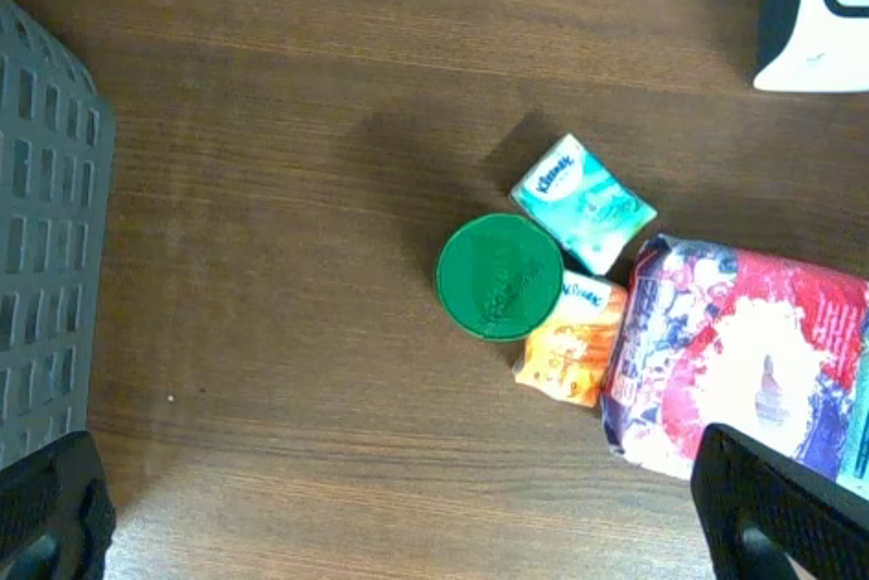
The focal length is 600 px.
the green lid observed depth ... 12.2 inches
the green lid measured width ... 2.5 inches
